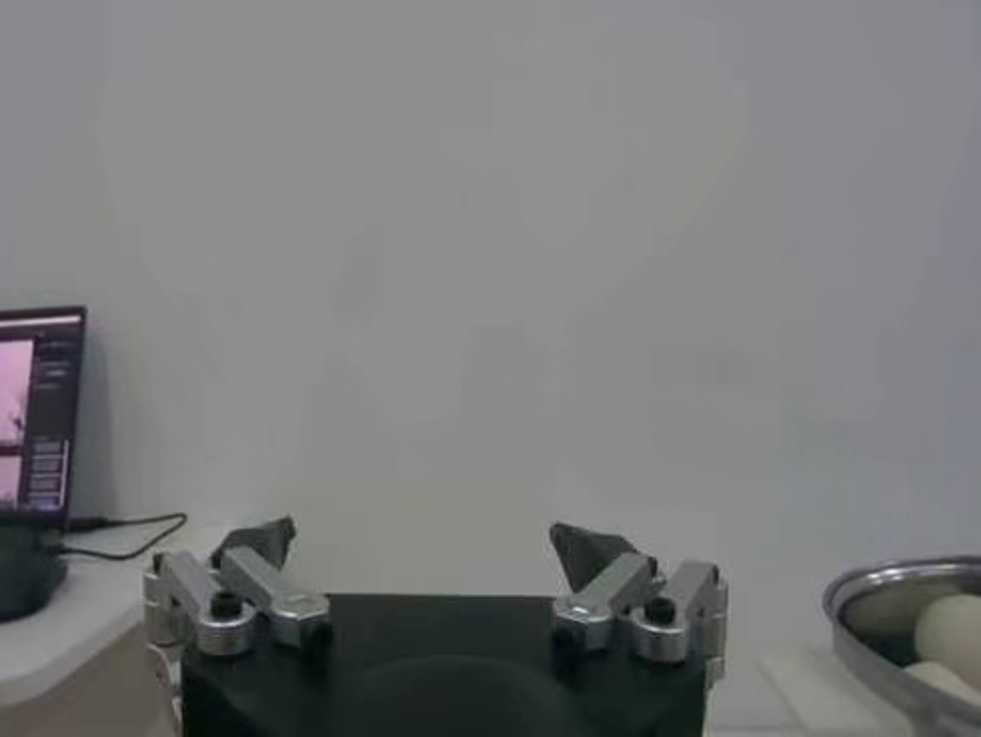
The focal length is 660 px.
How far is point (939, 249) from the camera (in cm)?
59.5
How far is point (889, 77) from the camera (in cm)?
60.3
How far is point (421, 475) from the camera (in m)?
0.690
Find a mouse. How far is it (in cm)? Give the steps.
Location: (7, 589)
Edge pixels: (0, 562), (14, 620)
Apparent size = sqrt((14 - 0)^2 + (620 - 562)^2) = 60 px
Actual size: about 4.6 cm
Distance from the camera = focal length * actual size / apparent size = 660 * 4.6 / 60 = 50.6 cm
